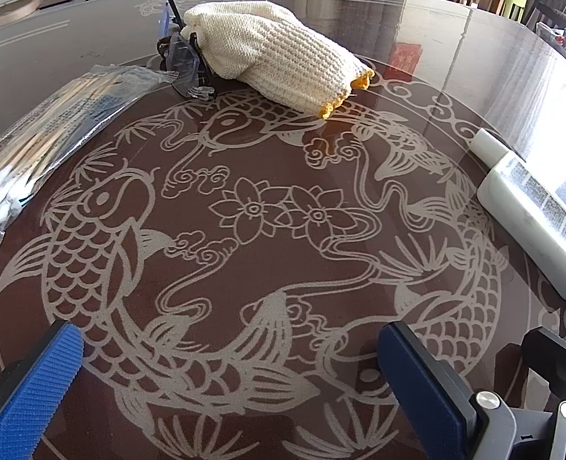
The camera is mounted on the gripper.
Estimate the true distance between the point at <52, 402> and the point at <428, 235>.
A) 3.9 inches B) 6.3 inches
B
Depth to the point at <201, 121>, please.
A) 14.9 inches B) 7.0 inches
B
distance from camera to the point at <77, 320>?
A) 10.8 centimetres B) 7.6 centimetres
A
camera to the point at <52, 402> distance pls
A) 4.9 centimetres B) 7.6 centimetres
B
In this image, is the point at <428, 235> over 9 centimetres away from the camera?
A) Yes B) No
A
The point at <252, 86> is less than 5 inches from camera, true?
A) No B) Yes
A
